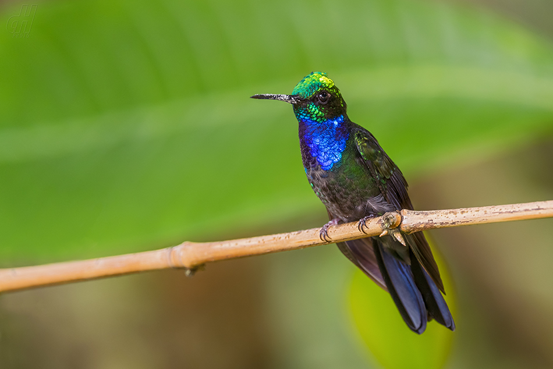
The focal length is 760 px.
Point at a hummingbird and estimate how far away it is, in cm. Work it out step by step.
Pixel: (363, 199)
Endpoints: (300, 81), (452, 330)
Span in the image = sqrt((452 - 300)**2 + (330 - 81)**2) = 292 px
True span ~ 9.2 cm
Depth = focal length * true span / span in the image = 760 * 9.2 / 292 = 23.9 cm
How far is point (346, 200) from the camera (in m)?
0.247
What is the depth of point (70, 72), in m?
0.305
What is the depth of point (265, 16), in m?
0.318
